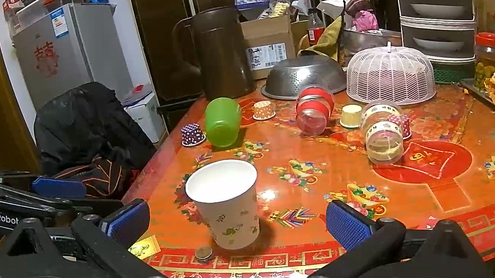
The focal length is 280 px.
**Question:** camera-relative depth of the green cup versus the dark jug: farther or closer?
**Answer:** closer

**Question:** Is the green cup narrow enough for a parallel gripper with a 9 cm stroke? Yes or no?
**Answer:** Yes.

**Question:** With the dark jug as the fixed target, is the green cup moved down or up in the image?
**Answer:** up

